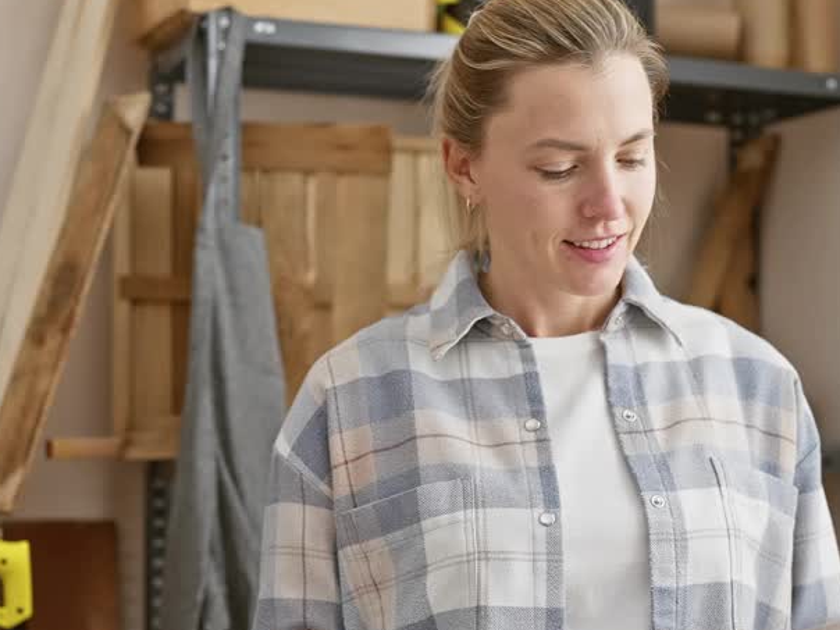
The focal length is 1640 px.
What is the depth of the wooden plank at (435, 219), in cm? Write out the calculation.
Endpoints: (433, 147), (429, 293)
Actual size ≈ 24.5 cm
Size in the image = √((433 − 429)² + (293 − 147)²) = 146 px
Depth = focal length × actual size / size in the image = 1640 × 24.5 / 146 = 275.2 cm
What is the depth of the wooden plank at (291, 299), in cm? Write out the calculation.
Endpoints: (271, 172), (290, 400)
Actual size ≈ 37.2 cm
Size in the image = √((290 − 271)² + (400 − 172)²) = 229 px
Depth = focal length × actual size / size in the image = 1640 × 37.2 / 229 = 266.4 cm
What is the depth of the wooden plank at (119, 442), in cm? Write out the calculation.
Endpoints: (45, 454), (179, 430)
Actual size ≈ 21.7 cm
Size in the image = √((179 − 45)² + (454 − 430)²) = 136 px
Depth = focal length × actual size / size in the image = 1640 × 21.7 / 136 = 261.7 cm
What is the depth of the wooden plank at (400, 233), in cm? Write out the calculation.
Endpoints: (400, 137), (403, 308)
Actual size ≈ 28.7 cm
Size in the image = √((403 − 400)² + (308 − 137)²) = 171 px
Depth = focal length × actual size / size in the image = 1640 × 28.7 / 171 = 275.3 cm
